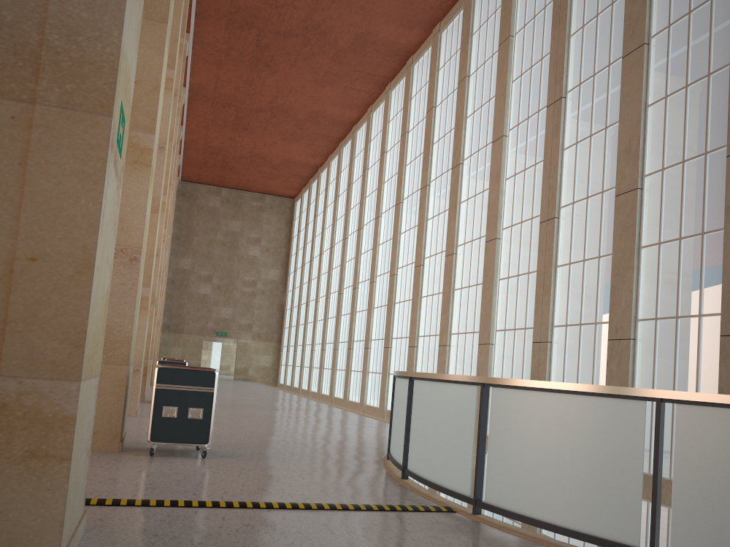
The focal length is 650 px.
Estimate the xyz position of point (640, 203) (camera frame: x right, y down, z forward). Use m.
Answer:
(6.36, -1.62, 15.07)

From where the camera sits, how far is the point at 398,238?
102 ft

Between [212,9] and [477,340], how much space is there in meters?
19.4

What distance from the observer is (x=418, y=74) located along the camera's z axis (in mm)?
31633

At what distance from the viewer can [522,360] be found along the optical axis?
19138 millimetres

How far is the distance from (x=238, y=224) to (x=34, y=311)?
5563 centimetres

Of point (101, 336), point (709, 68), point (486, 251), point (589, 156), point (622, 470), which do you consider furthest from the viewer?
point (486, 251)

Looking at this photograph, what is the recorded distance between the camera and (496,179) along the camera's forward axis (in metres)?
22.0

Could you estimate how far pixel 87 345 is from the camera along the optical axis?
4975 millimetres

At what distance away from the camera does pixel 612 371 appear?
15.0 meters

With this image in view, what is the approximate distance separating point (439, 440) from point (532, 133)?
13802mm

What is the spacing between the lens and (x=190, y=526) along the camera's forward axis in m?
6.40

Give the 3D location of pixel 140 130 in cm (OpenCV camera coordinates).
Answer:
(-398, -252, 1164)

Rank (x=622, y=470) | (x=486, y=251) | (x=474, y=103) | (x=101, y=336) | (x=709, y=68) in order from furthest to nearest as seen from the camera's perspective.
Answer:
(x=474, y=103), (x=486, y=251), (x=709, y=68), (x=622, y=470), (x=101, y=336)

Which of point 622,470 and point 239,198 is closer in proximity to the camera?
point 622,470

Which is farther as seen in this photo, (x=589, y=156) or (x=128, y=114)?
(x=589, y=156)

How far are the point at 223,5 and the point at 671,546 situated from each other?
95.4 feet

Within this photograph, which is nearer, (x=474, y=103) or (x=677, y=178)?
(x=677, y=178)

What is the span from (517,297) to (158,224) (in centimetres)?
1084

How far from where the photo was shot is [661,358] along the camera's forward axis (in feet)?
45.2

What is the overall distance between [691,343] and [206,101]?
33.9m

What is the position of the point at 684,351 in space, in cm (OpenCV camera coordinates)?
(656, 161, 1320)

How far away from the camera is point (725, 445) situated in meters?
5.83
